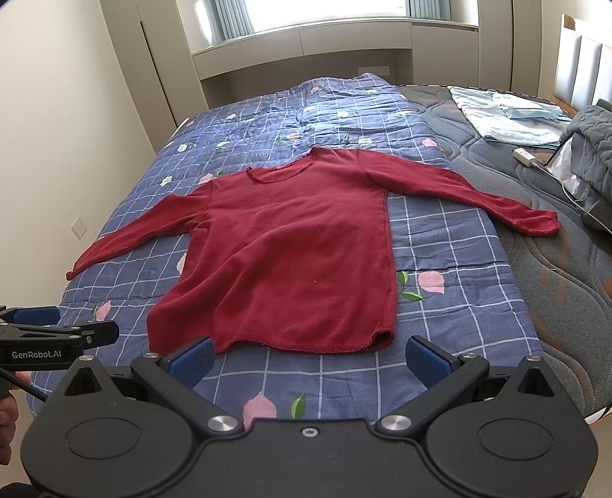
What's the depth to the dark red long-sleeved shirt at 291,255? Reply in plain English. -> I'd say 0.480 m.
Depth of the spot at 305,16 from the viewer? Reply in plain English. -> It's roughly 1.689 m from the lens.
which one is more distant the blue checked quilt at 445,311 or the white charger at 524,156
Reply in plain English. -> The white charger is farther.
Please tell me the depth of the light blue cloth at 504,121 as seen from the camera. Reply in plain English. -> 0.827 m, roughly.
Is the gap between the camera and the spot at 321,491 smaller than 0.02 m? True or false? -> false
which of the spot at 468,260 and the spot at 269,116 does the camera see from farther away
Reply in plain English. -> The spot at 269,116 is the more distant one.
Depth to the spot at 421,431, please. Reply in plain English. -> Somewhere near 0.053 m.
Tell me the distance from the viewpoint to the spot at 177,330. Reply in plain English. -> About 0.408 m from the camera.
